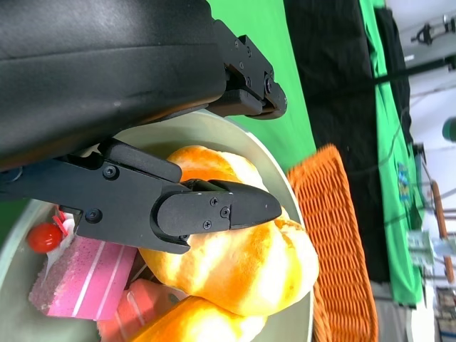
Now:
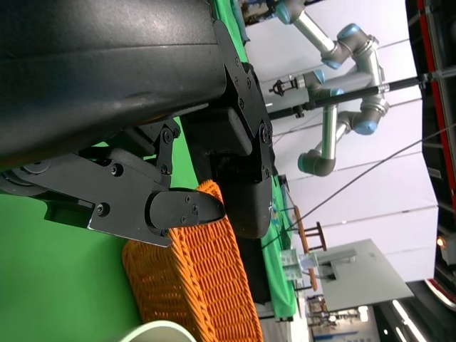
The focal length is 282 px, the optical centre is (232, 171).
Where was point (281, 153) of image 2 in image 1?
[420, 117]
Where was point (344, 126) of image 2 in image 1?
out of view
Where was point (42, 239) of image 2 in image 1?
hidden
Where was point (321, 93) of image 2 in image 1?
out of view
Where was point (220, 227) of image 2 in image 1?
[338, 198]
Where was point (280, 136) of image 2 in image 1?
[420, 96]
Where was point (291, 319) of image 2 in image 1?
[414, 307]
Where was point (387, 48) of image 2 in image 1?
out of view
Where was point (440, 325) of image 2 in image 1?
out of view
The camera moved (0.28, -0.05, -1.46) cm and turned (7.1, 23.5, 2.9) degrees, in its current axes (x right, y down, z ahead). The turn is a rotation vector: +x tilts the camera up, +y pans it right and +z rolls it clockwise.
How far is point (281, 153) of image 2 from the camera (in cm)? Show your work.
Match in image 1: (420, 117)
Lens distortion: small
Corrected for the turn = (420, 117) rotated by (-7.1, -23.5, -2.9) degrees = (280, 153)
Disparity in x = 280 − 281 = -1 px, too small to triangulate
Depth by eye ≈ 184.0 cm
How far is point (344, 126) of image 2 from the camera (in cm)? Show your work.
Match in image 1: out of view, so can't triangulate
Depth by eye ≈ 159.2 cm
